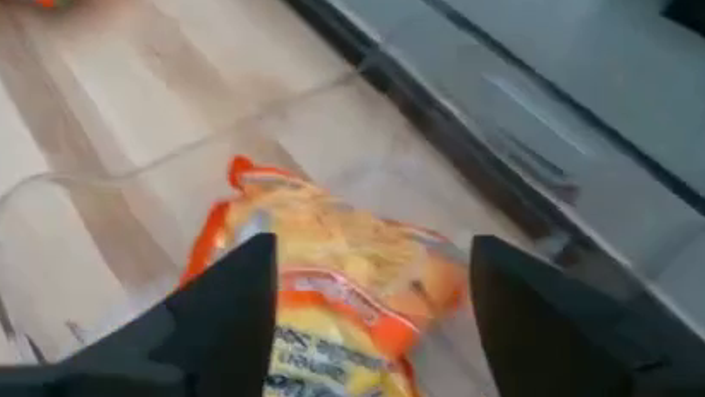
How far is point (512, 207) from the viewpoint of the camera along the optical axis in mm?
338

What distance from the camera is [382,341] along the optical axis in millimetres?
229

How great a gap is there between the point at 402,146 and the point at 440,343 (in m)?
0.13

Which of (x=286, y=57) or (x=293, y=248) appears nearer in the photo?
(x=293, y=248)

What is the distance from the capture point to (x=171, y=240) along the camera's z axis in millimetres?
294

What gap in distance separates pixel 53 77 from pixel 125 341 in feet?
1.12

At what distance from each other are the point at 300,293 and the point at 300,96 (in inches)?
7.11

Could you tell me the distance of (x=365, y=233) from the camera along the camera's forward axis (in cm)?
25.0

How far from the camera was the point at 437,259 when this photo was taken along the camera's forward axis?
0.25 m

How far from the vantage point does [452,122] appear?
37.6 centimetres

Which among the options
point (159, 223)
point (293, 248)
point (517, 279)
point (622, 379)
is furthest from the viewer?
point (159, 223)

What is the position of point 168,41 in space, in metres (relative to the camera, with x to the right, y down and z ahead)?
(-0.131, -0.111, 0.385)

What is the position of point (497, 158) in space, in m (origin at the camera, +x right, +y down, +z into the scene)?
(0.092, -0.026, 0.360)

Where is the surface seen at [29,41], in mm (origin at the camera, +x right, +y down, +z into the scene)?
(-220, -106, 362)

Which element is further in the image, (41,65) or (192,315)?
(41,65)

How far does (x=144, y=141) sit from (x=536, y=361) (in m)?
0.30

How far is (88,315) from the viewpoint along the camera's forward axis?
0.870 ft

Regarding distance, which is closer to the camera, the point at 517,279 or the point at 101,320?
the point at 517,279

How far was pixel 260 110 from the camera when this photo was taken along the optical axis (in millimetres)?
361

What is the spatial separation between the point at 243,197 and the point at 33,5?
0.26 metres

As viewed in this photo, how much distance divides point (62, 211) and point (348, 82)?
201mm

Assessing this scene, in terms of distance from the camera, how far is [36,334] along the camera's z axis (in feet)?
0.85

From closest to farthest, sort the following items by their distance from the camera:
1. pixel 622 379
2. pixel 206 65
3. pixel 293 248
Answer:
1. pixel 622 379
2. pixel 293 248
3. pixel 206 65
